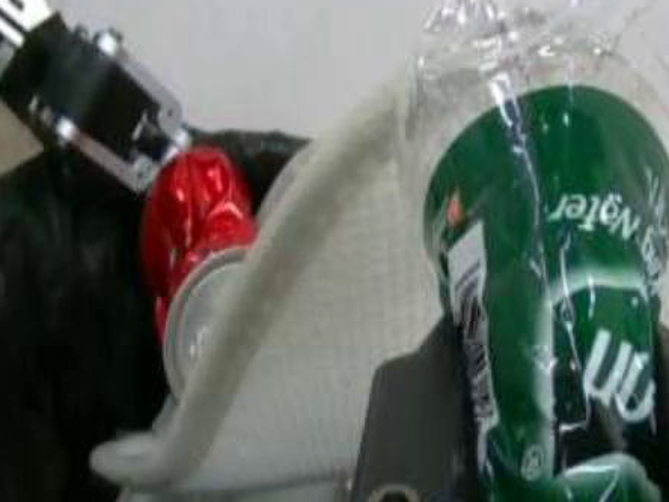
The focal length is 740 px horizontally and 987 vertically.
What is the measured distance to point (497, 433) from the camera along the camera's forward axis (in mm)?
98

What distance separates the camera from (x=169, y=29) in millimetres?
858

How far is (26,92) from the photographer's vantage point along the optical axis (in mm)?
337

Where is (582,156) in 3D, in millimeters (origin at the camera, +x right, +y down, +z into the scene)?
(36, -11, 103)

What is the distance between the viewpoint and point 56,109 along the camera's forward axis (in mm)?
333

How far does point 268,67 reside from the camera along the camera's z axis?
77.1cm

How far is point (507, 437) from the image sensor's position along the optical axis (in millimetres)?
97

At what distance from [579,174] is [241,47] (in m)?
0.71

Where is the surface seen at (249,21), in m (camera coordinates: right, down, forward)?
(-0.078, -0.167, 0.775)

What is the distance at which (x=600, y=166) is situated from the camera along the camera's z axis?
0.10 m

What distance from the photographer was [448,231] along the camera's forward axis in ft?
0.37

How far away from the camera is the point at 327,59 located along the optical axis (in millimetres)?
717

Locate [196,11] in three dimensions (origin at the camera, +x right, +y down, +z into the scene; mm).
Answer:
(-135, -182, 821)
